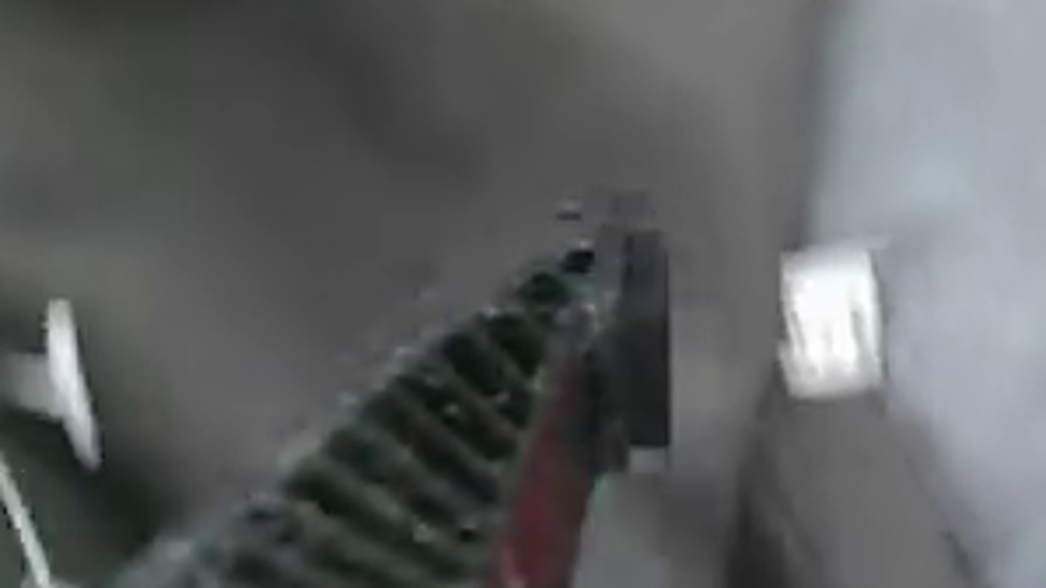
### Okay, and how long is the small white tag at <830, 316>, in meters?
0.021 meters

